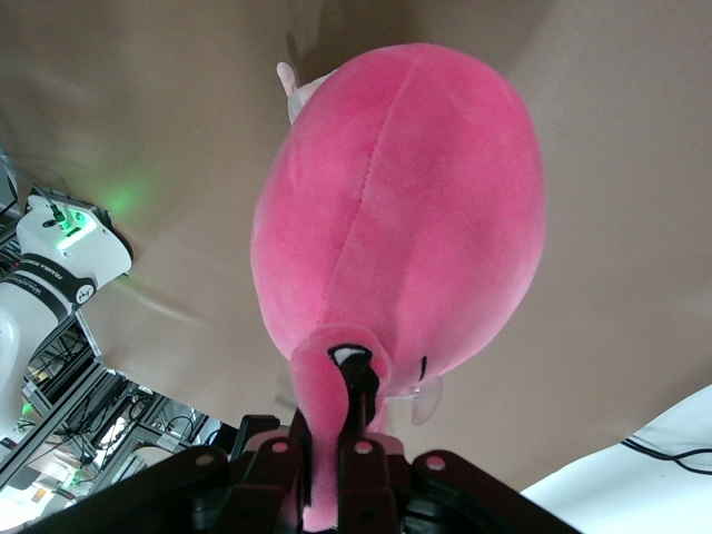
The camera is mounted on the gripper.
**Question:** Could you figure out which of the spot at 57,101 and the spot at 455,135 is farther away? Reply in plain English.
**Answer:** Measured from the camera, the farther of the spot at 57,101 and the spot at 455,135 is the spot at 57,101.

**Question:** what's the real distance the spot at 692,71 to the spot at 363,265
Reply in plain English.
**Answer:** The real-world distance between the spot at 692,71 and the spot at 363,265 is approximately 35.9 centimetres.

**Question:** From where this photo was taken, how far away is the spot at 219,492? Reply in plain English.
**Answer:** Measured from the camera, the spot at 219,492 is 10.8 centimetres away.

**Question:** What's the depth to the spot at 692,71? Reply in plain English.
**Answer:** As far as I can tell, the spot at 692,71 is 34.5 centimetres from the camera.

